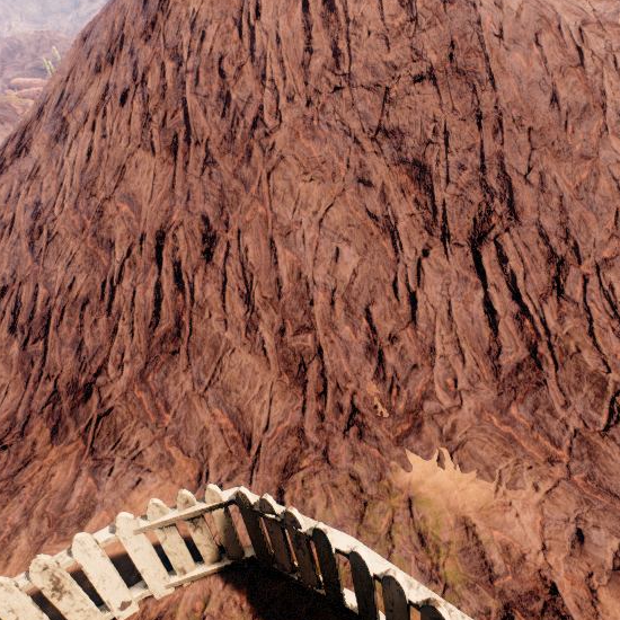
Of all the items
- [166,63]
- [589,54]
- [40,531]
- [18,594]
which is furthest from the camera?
[166,63]

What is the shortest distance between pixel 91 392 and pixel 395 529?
4.12m

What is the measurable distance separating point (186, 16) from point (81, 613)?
7.71 meters

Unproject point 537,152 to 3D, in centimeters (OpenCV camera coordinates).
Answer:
(274, -190, 426)

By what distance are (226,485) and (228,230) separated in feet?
10.2

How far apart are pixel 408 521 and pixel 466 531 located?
1.58 feet

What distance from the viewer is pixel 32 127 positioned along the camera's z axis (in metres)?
8.59

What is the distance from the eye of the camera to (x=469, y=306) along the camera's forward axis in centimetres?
415

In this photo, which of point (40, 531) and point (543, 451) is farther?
point (40, 531)

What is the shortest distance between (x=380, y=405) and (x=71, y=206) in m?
6.11

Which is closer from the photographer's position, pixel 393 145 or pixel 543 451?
pixel 543 451

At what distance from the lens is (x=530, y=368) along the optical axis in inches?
151

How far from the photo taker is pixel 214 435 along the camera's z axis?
4238 mm

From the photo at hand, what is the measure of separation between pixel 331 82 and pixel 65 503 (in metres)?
6.00

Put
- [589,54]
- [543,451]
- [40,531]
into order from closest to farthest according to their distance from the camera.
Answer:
[543,451], [40,531], [589,54]

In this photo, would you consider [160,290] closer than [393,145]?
No

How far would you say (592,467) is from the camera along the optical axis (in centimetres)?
330

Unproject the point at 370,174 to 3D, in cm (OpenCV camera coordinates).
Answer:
(78, -175, 459)

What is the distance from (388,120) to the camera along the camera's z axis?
15.0 ft

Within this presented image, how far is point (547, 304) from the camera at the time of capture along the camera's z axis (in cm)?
403

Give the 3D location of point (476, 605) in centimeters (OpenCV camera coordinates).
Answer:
(122, 216, 268)

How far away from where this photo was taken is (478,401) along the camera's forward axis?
381 centimetres

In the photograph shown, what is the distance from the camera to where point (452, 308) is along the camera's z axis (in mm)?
4199
